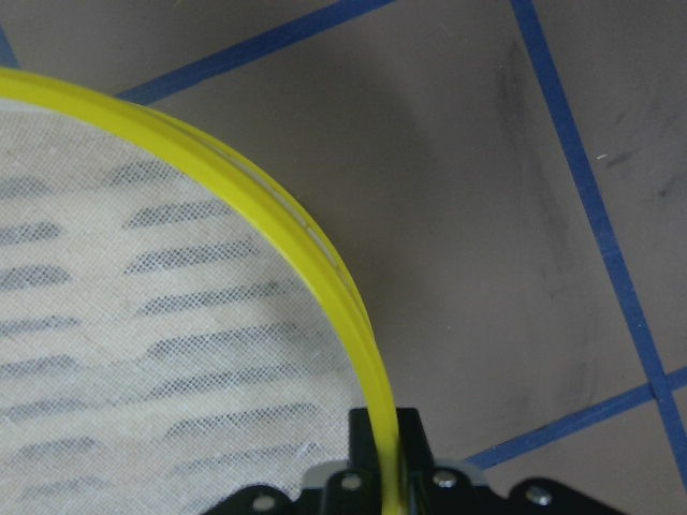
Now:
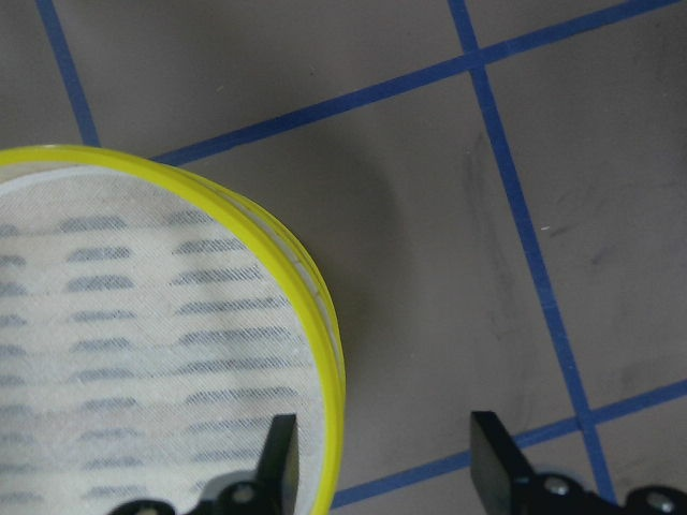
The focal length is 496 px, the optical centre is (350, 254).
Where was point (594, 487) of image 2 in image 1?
[671, 463]
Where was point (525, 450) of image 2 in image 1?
[591, 428]
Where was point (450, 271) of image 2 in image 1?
[488, 222]
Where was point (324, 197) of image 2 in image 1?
[322, 140]
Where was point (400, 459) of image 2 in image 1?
[443, 456]
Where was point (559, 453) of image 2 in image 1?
[630, 428]
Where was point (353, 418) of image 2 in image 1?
hidden
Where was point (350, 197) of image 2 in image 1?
[355, 137]
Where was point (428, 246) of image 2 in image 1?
[459, 191]
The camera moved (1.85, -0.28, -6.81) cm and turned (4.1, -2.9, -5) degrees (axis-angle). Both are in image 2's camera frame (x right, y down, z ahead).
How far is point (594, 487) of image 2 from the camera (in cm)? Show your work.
In image 1: (671, 463)
Lens distortion: small
Corrected for the turn = (671, 463) rotated by (-4.1, 2.9, 5) degrees = (698, 545)
Shift in x = 698 − 594 = 104 px
Pixels from centre = 698 − 350 = 348 px
Depth = (focal length × move right − pixels from centre × move ahead) ÷ shift = (496 × 1.85 − 348 × (-6.81)) ÷ 104 = (917.6 − (-2369.88)) ÷ 104 = 3287.48 ÷ 104 = 31.6 cm
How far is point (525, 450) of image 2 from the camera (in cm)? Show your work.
In image 1: (591, 428)
Lens distortion: small
Corrected for the turn = (591, 428) rotated by (-4.1, 2.9, 5) degrees = (612, 497)
Shift in x = 612 − 525 = 87 px
Pixels from centre = 612 − 350 = 262 px
Depth = (focal length × move right − pixels from centre × move ahead) ÷ shift = (496 × 1.85 − 262 × (-6.81)) ÷ 87 = (917.6 − (-1784.22)) ÷ 87 = 2701.82 ÷ 87 = 31.1 cm
